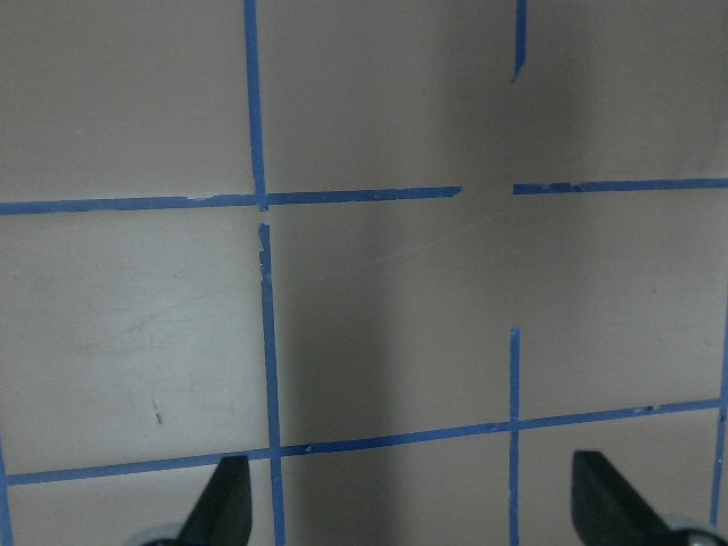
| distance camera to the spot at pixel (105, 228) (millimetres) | 448 |
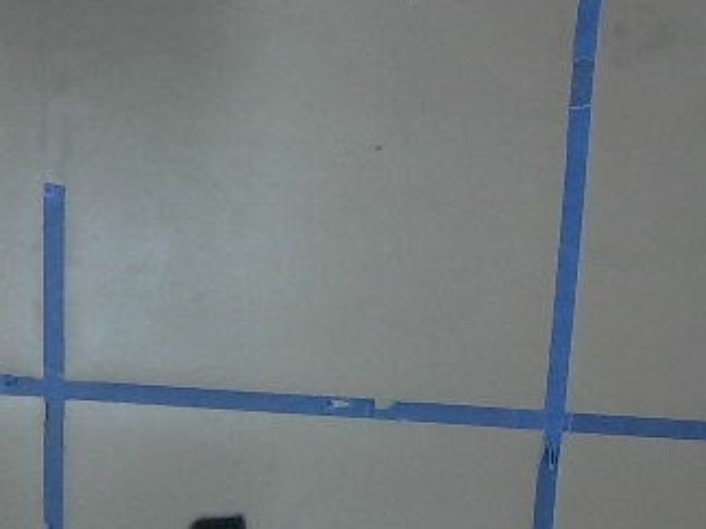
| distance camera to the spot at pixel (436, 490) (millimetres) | 512 |
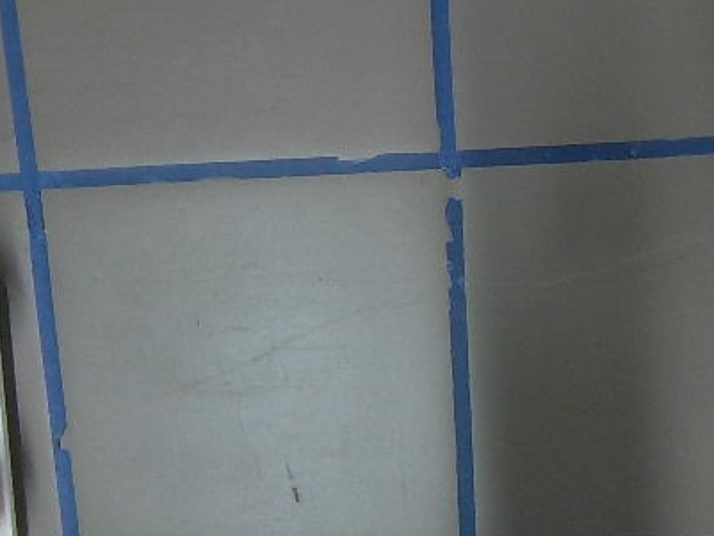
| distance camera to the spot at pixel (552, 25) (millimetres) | 447 |
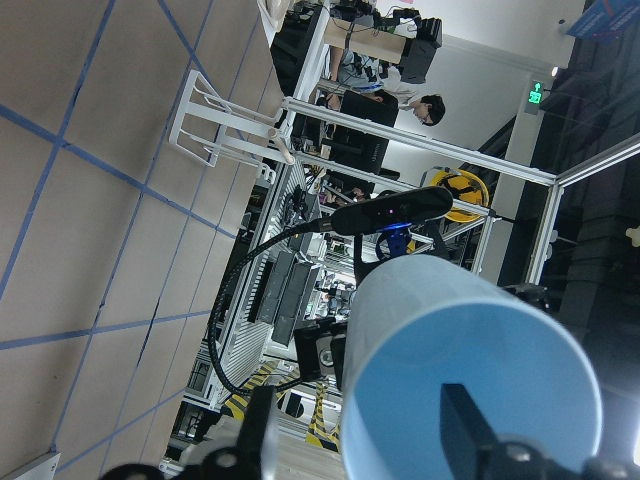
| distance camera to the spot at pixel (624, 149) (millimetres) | 1131 |
